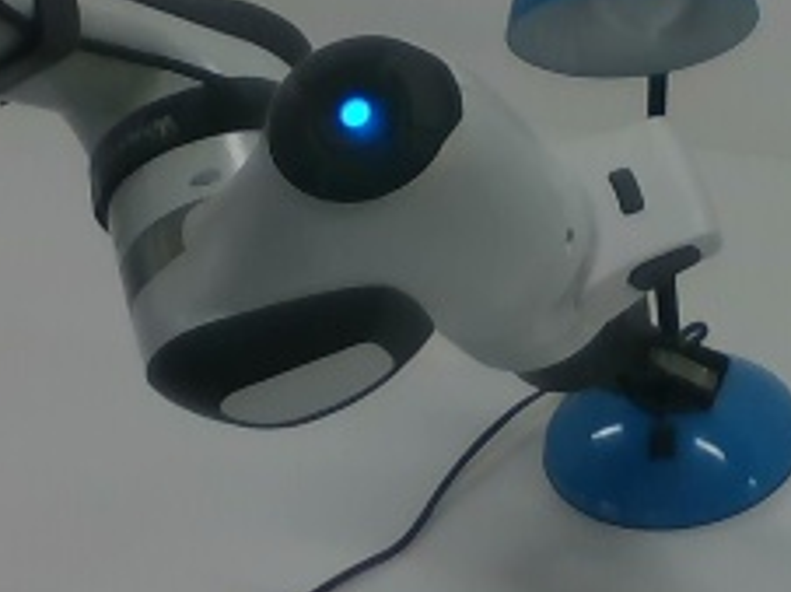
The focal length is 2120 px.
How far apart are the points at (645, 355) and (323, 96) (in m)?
0.244
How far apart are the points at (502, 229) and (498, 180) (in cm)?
2.2
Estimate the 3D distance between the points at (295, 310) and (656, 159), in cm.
17.7
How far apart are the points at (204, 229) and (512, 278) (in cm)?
12.1
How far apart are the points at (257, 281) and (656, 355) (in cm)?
23.8
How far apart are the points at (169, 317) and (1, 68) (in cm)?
11.2
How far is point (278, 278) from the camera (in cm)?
79.0
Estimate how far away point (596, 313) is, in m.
0.881
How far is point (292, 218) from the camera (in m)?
0.772
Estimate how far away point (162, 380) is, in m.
0.823
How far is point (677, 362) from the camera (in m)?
0.972
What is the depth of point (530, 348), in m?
0.880
